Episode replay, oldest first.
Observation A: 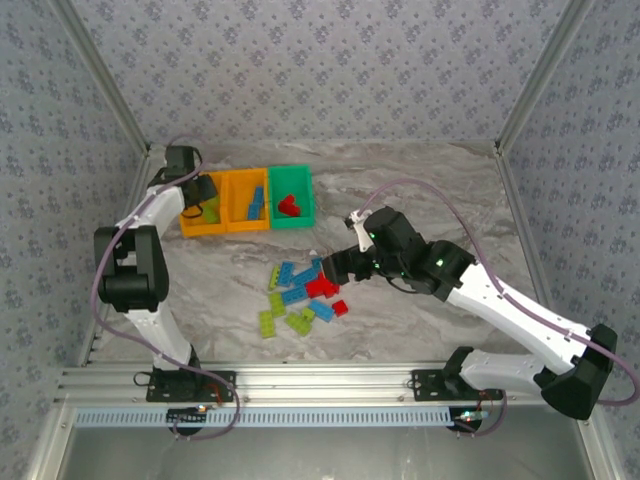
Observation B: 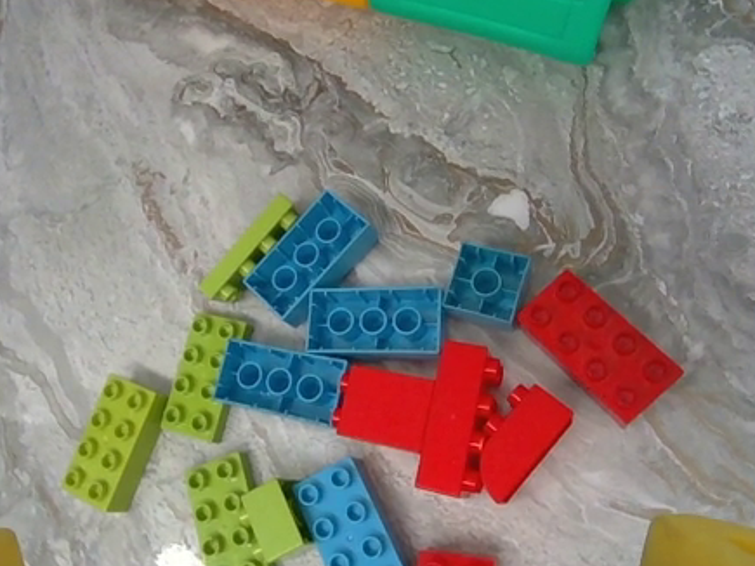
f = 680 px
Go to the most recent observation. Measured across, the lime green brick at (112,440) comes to 3.6 centimeters.
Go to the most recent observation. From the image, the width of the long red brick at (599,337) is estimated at 3.3 centimeters.
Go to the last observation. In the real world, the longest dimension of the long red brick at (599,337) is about 6.4 centimeters.
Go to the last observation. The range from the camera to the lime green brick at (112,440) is 34.7 centimeters.
